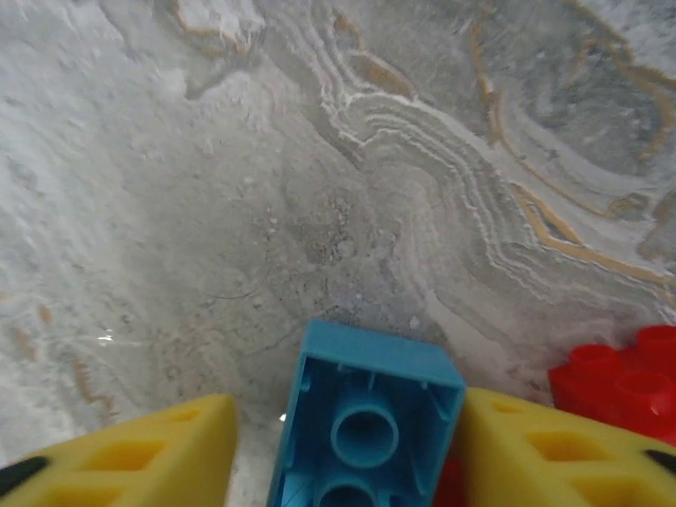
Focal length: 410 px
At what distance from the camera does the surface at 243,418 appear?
10.2cm
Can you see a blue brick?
Yes
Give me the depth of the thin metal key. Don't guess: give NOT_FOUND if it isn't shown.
NOT_FOUND
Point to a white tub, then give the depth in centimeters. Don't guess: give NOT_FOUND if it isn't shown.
NOT_FOUND
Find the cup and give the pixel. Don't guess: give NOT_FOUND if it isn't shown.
NOT_FOUND
